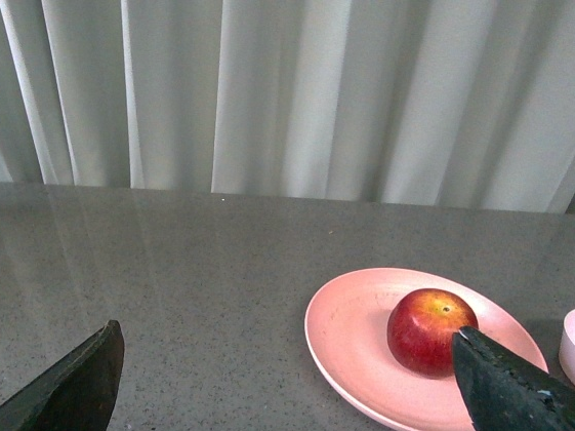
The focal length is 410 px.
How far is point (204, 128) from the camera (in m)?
0.699
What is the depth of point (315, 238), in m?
0.614
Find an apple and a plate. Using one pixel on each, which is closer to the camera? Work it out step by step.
Apple: pixel (423, 322), depth: about 36.1 cm
Plate: pixel (351, 308), depth: about 46.6 cm
Depths: 36.1 < 46.6
Closer: apple
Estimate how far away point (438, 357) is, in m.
0.356
